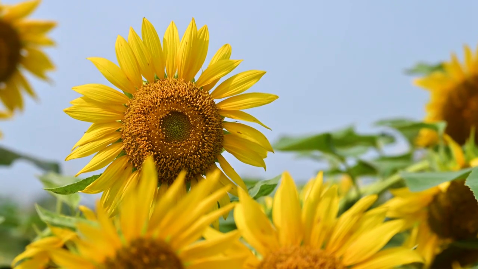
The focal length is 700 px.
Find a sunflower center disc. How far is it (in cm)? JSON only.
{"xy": [173, 128], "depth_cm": 71.8}
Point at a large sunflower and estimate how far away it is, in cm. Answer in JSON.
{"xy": [167, 112], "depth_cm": 72.1}
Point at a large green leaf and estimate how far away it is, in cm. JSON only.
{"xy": [431, 178], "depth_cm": 78.9}
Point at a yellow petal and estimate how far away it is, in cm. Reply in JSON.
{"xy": [287, 213], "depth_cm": 65.1}
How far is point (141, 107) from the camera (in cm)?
70.7
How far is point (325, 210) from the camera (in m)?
0.663
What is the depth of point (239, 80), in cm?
70.6
